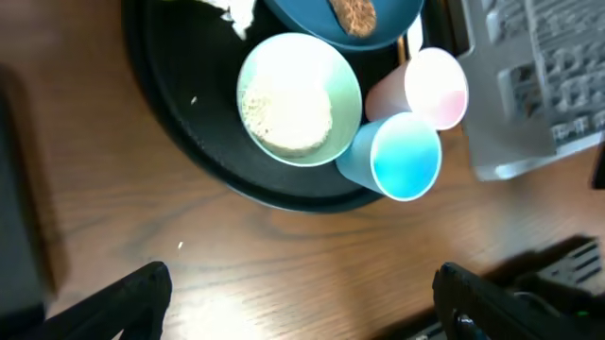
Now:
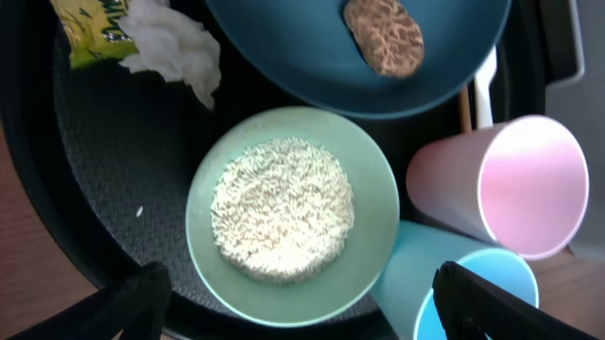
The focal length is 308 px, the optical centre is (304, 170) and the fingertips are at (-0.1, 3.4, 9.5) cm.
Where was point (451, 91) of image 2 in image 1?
[392, 39]
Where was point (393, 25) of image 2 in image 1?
[357, 2]
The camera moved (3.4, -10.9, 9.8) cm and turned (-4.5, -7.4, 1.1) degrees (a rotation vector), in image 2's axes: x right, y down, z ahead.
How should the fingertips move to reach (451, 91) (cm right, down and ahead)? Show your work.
Same point in image 1: (392, 39)
Lens distortion: small
Corrected for the turn = (392, 39) rotated by (4.5, 7.4, -1.1) degrees = (438, 0)
Parallax in y = 0 - 91 = -91 px
Pixels from centre = 0 - 170 = -170 px
Depth = (focal length * move down - pixels from centre * move ahead) / parallax = (308 * (-10.9) - (-170) * 9.8) / (-91) = (-3357.2 - (-1666)) / (-91) = -1691.2 / (-91) = 18.6 cm
Right of the camera = (x - centre x) * depth / focal length = (451 - 304) * 18.6 / 308 = 8.9 cm
Down from the camera = (y - centre y) * depth / focal length = (91 - 170) * 18.6 / 308 = -4.8 cm
Offset = (right, down, depth) - fingertips = (8.9, -4.8, 18.6) - (-0.1, 3.4, 9.5) = (9.0, -8.2, 9.1) cm
If I closed now, would that point be between the fingertips? no
